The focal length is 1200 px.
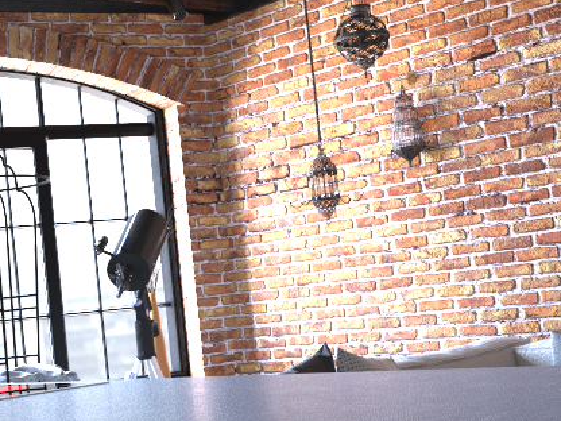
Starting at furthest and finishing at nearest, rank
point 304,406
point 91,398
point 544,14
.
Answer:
point 544,14, point 91,398, point 304,406

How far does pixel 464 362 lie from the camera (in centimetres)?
498

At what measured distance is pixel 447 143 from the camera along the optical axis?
5.84 m

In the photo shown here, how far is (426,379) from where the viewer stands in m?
1.70

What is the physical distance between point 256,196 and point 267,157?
241 mm

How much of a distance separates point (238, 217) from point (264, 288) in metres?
0.45

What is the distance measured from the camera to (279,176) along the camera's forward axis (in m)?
6.66

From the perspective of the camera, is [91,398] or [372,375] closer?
[372,375]

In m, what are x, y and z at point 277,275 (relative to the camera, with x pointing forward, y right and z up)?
(6.70, -0.02, -0.37)

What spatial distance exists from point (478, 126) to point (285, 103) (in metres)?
1.30

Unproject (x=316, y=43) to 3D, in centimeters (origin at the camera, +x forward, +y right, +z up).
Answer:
(644, 19, 89)

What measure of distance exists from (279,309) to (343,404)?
17.1ft

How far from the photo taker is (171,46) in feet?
22.8

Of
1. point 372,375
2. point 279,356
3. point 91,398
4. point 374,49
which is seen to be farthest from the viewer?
point 279,356

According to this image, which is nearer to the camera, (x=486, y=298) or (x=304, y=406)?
(x=304, y=406)

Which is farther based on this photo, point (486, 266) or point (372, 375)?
point (486, 266)

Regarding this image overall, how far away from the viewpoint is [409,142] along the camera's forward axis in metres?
5.84

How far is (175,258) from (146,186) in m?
37.7

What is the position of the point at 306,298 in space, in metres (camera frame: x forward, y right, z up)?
(6.54, 0.14, -0.48)

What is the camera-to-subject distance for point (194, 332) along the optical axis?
6911 mm

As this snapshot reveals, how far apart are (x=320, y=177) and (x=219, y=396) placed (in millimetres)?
4235

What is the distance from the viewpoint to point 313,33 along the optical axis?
254 inches

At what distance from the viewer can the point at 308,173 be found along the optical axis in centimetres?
607
